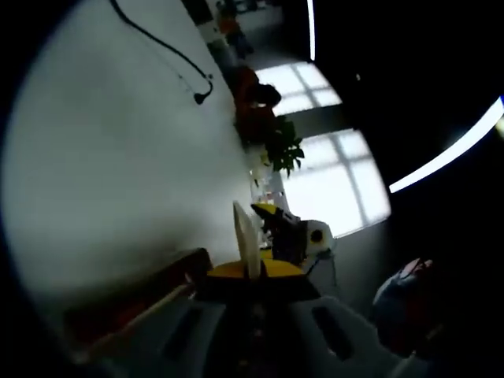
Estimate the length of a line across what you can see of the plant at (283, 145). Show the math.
Physical size ~ 32.7 cm
Opposite edges: (276, 119), (291, 171)
Size in pixels = sqrt((291 - 276)**2 + (171 - 119)**2) = 54 px
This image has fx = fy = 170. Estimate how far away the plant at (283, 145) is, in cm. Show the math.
Distance = focal length * physical size / size in pixels = 170 * 32.7 / 54 = 102.9 cm
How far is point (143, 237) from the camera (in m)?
0.154
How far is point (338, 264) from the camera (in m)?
2.085
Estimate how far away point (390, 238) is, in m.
1.978
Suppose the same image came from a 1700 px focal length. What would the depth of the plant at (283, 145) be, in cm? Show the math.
Distance = focal length * physical size / size in pixels = 1700 * 32.7 / 54 = 1029.4 cm
